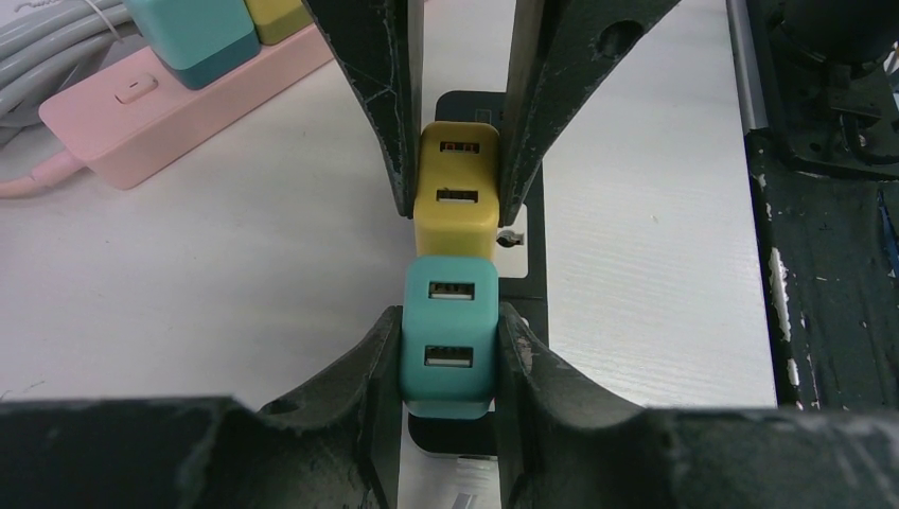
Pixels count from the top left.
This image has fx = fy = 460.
Which way does the adapter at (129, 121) slide in the picture if it's pulled toward the teal plug at (451, 306), left or right?
[a] right
[b] left
Answer: a
If a laser pointer held at the teal plug at (451, 306) put its dot on the adapter, in which direction across the image was it shining, right or left?
[a] right
[b] left
Answer: b
Does `assert z(the adapter) >= z(the teal plug at (451, 306))` pass, with z the distance along the camera's optical axis?
[a] yes
[b] no
Answer: a
